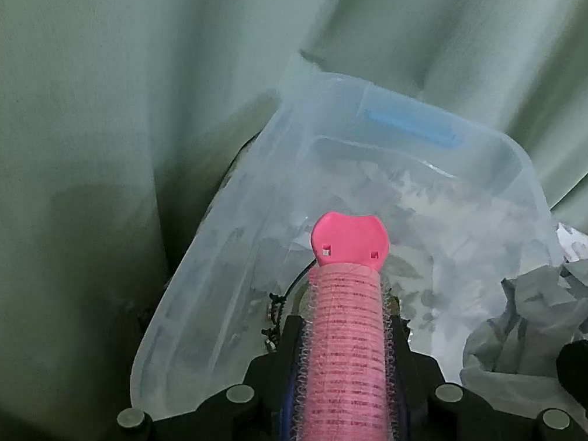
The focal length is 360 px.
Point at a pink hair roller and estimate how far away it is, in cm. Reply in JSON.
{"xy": [346, 388], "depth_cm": 8.3}
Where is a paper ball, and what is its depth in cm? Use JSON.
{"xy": [574, 306], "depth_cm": 10.5}
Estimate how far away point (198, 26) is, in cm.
28.9
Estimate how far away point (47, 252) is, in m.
0.23
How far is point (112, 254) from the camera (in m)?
0.34
